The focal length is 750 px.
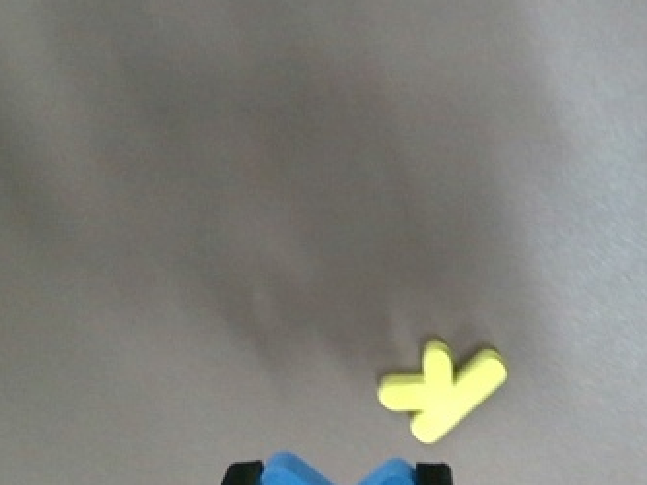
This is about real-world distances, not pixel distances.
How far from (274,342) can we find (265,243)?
29 mm

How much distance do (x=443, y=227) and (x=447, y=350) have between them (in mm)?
34

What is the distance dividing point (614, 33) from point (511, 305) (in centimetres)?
7.8

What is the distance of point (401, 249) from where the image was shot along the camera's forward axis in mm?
210

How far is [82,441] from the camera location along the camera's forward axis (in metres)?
0.238

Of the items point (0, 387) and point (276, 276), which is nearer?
point (276, 276)

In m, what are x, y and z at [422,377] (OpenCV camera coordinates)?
(0.028, 0.038, 0.210)

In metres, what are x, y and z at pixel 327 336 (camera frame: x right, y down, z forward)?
(0.002, 0.027, 0.218)

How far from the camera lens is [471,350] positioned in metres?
0.211

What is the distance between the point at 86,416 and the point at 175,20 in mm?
121

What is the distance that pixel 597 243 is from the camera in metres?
0.200

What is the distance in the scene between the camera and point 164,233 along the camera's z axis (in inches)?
8.74

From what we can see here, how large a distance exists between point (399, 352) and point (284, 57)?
89 millimetres

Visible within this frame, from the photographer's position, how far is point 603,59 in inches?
7.56

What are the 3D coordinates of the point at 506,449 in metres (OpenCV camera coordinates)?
(0.053, 0.060, 0.214)

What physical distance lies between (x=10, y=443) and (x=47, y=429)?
0.044 ft

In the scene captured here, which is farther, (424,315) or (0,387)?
(0,387)

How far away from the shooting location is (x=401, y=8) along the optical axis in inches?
7.86

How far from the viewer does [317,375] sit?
22.1cm

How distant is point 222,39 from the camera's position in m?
0.210

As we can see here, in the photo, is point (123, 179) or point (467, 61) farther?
point (123, 179)
